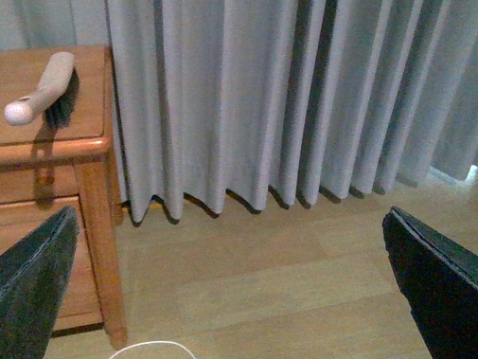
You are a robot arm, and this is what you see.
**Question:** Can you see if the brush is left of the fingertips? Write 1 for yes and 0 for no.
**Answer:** 1

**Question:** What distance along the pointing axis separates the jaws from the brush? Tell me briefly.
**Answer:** About 34.3 centimetres, forward only.

